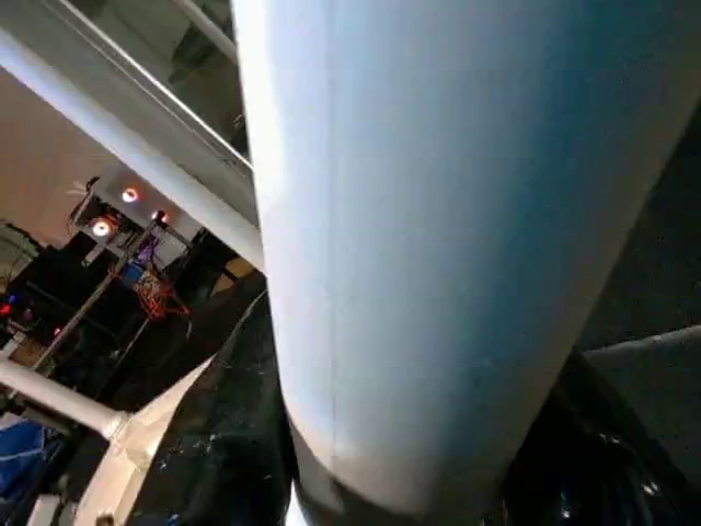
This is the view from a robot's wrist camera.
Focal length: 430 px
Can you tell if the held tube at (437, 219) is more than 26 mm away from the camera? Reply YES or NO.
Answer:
YES
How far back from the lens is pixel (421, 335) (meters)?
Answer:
0.053 m
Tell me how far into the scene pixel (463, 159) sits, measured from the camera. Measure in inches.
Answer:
1.7 in
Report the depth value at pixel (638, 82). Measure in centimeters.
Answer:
4.0 cm
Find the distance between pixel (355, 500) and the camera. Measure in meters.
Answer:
0.073 m
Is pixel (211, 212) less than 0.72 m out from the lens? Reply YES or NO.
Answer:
YES
